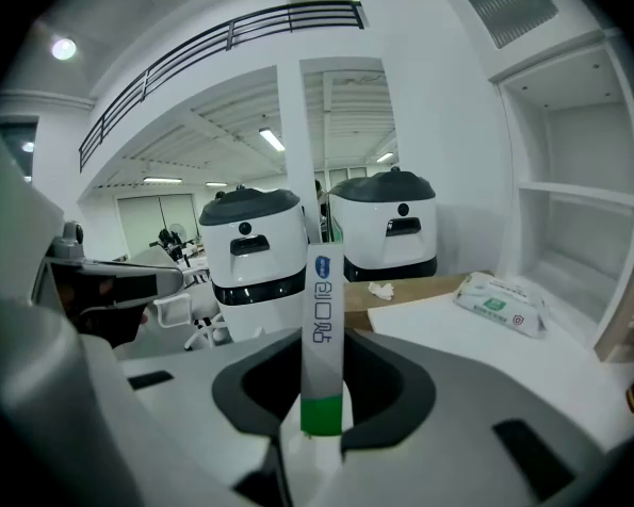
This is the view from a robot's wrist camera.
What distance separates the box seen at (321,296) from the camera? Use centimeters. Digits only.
9.8

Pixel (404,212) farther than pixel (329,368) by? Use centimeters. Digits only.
52.3

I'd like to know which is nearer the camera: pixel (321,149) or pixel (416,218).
pixel (416,218)

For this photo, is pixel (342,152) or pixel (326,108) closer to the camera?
pixel (326,108)

